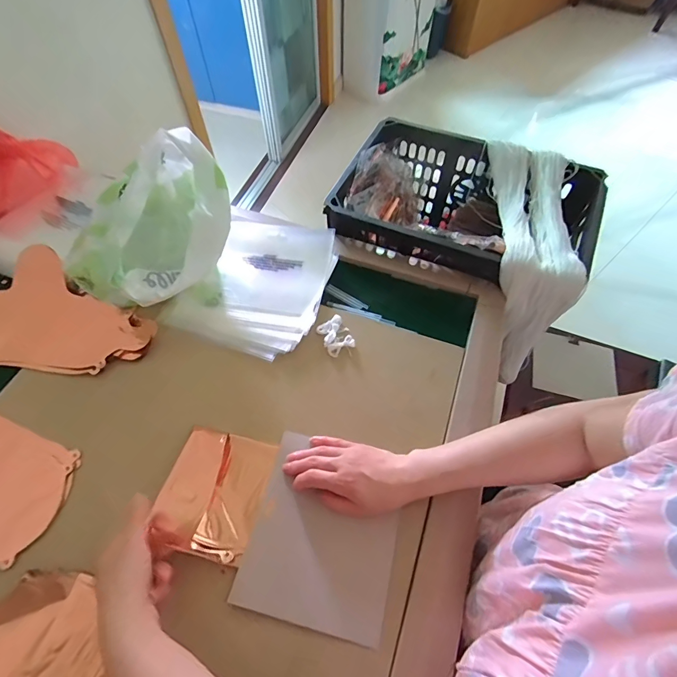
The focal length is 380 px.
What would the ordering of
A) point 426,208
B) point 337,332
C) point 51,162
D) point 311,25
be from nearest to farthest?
point 337,332
point 51,162
point 426,208
point 311,25

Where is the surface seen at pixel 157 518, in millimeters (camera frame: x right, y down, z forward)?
(-200, 198, 417)

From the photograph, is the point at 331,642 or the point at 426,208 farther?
the point at 426,208

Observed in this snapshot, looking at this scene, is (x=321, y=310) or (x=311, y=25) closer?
(x=321, y=310)

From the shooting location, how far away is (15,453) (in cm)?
48.3

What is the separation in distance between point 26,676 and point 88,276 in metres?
0.449

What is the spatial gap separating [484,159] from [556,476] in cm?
62.0

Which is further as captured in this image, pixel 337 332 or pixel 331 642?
pixel 337 332

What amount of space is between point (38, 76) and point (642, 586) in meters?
1.068

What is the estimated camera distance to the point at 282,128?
6.733ft

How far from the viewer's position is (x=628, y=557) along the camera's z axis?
10.06 inches

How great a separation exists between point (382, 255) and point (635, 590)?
0.553 metres

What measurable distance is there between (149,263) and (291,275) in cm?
22.8

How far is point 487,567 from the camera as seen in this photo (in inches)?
15.64

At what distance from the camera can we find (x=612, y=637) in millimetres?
235

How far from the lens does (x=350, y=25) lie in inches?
87.93

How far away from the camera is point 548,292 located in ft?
1.954

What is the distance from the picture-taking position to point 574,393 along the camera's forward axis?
1007 millimetres

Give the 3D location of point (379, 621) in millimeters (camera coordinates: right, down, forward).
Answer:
(44, 303, 406)

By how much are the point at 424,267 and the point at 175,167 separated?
43.2cm

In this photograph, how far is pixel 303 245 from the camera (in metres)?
0.664

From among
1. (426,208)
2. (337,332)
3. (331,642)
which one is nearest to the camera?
(331,642)

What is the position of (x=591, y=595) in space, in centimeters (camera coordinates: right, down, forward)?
(17.9, 18.2, 26.8)
